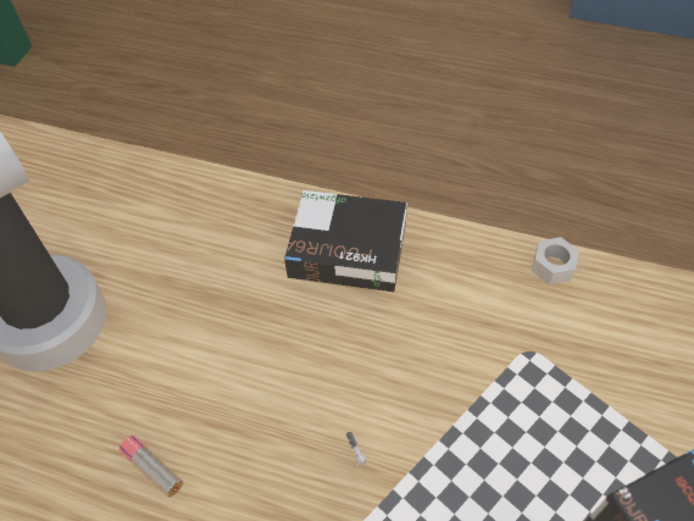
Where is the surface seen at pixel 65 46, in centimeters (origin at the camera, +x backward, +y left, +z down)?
(-210.2, 81.6, -61.9)

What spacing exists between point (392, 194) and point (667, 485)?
5.056ft

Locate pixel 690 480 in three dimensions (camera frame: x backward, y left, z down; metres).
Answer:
(-0.232, -0.111, 0.071)

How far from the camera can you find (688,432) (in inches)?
19.90

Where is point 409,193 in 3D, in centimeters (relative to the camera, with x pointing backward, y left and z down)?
(-175.6, -15.1, -16.3)

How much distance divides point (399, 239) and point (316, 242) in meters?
0.07

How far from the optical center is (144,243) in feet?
2.01

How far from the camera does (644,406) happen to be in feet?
1.70

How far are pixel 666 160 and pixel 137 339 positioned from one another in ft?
5.24

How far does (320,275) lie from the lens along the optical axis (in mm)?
575

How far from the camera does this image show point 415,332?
55.7 centimetres

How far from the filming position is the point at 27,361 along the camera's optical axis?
528 millimetres

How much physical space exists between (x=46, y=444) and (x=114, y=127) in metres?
1.53

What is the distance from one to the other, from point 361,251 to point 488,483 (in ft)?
0.64

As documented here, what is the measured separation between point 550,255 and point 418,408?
0.574ft

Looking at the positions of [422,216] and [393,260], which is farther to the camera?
[422,216]

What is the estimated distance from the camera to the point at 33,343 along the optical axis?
52.0 cm

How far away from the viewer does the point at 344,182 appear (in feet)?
5.84

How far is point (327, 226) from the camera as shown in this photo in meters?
0.58
